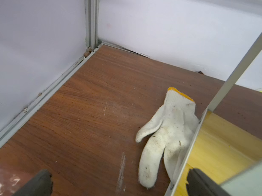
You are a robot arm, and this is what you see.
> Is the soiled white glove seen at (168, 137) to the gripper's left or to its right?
right
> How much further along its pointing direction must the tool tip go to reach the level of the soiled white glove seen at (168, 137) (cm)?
12.4 centimeters
